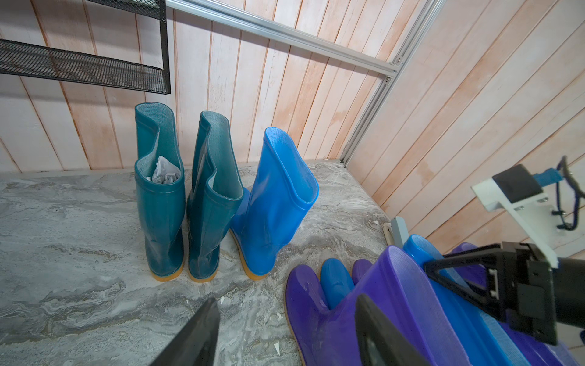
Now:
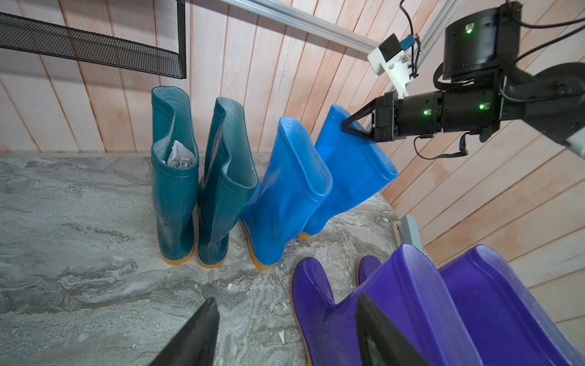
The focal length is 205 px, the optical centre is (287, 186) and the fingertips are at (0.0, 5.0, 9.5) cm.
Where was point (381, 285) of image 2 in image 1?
[370, 288]
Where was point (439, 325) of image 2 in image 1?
[427, 325]
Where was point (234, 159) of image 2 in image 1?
[220, 172]
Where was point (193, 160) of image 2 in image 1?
[178, 175]
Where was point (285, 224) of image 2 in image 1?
[275, 233]
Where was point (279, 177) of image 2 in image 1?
[267, 186]
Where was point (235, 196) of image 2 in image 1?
[222, 208]
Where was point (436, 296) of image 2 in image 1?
[423, 296]
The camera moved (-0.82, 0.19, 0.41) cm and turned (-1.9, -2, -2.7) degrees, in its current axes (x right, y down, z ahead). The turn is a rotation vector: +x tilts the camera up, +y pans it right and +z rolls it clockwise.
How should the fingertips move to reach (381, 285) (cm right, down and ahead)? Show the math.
Match in image 1: (370, 288)
Lens distortion: small
Without the rotation = (370, 288) rotated by (1.9, 2, 2.7) degrees = (372, 285)
Parallax in x = 372 - 381 = -9 px, too small to triangulate
Depth ≈ 24.1 cm
Right of the camera ≈ 11.1 cm
Down from the camera ≈ 10.8 cm
From the fingertips = (right, down, depth) - fingertips = (11.1, 10.8, 24.1) - (0.0, 5.0, 9.5) = (11.1, 5.8, 14.6) cm
Would closing now pinch that exact spot? no
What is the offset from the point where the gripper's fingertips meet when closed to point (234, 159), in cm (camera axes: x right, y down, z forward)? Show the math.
Match in image 1: (220, 172)
Lens distortion: small
Without the rotation = (220, 172) rotated by (1.9, 2, 2.7) degrees = (229, 162)
Parallax in x = 229 - 234 = -5 px, too small to triangulate
Depth ≈ 24.0 cm
Right of the camera ≈ -6.2 cm
Down from the camera ≈ -3.0 cm
From the fingertips = (right, down, depth) - fingertips = (-6.2, -3.0, 24.0) - (0.0, 5.0, 9.5) = (-6.2, -8.0, 14.5) cm
Would closing now pinch that exact spot? no
